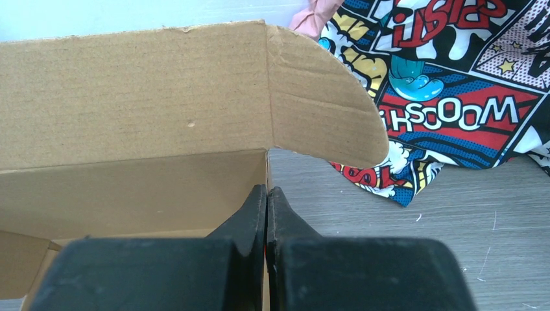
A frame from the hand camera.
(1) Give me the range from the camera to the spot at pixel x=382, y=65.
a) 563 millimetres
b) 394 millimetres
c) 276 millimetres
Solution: b)
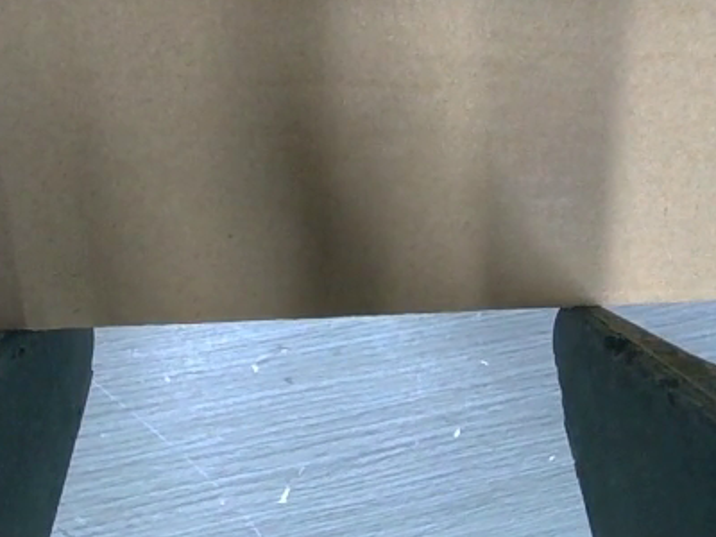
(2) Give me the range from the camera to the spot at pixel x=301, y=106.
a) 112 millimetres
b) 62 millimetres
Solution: a)
